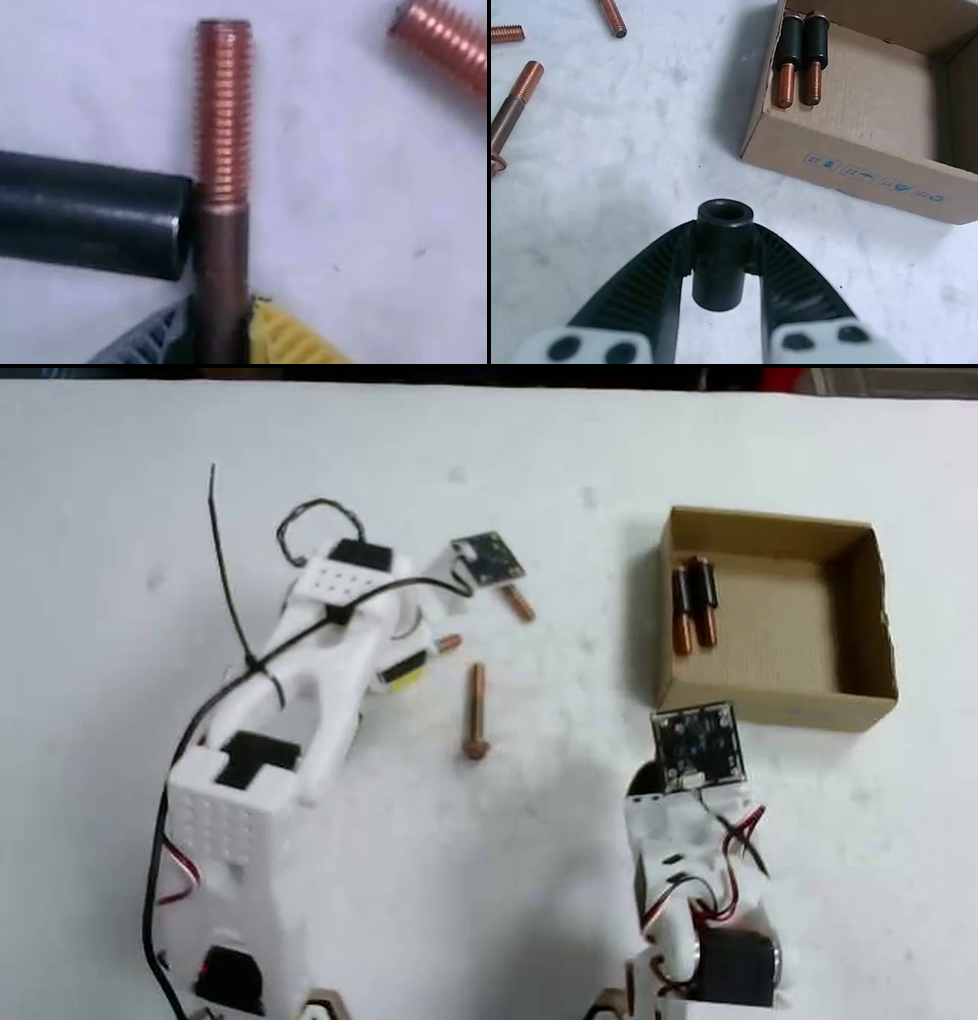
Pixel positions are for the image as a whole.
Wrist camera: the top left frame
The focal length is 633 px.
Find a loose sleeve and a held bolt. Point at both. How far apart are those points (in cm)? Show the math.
Loose sleeve: pixel (76, 213), depth ≈ 10.1 cm
Held bolt: pixel (221, 235), depth ≈ 10.7 cm
Gap in the image plane ≈ 2.3 cm
Depth gap = 10.7 - 10.1 = 0.6 cm
Total distance = √(gap in the image plane² + depth gap²) = √(2.3² + 0.6²) = 2.4 cm
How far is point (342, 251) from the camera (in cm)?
11.8
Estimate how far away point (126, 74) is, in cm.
10.6
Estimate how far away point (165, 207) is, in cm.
10.1
